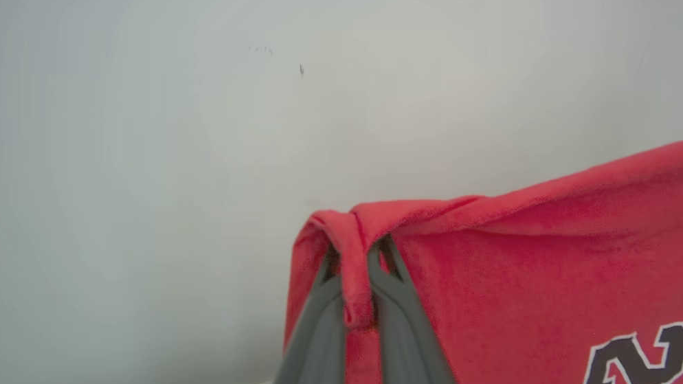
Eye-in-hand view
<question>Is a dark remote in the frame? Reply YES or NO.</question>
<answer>NO</answer>
